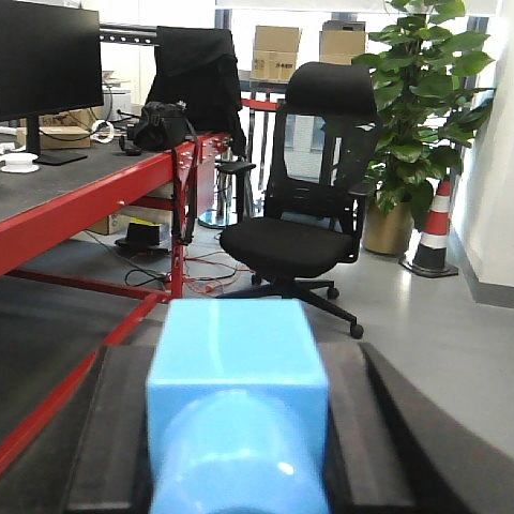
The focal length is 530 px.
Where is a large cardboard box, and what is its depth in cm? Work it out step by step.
Position in the image: (276, 43)
Edges: (254, 50), (296, 55)
Size in the image = √((296 − 254)² + (55 − 50)²) = 42 px
Real size ≈ 24.5 cm
Depth = focal length × real size ÷ size in the image = 530 × 24.5 ÷ 42 = 309.2 cm
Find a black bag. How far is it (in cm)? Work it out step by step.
Position in the image: (162, 127)
Edges: (163, 103), (163, 149)
Size in the image = 149 − 103 = 46 px
Real size ≈ 16.5 cm
Depth = focal length × real size ÷ size in the image = 530 × 16.5 ÷ 46 = 190.1 cm
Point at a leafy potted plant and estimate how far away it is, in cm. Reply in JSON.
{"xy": [423, 96], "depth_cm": 268.5}
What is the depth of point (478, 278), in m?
2.51
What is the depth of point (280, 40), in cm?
292.8
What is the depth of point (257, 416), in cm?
7.8
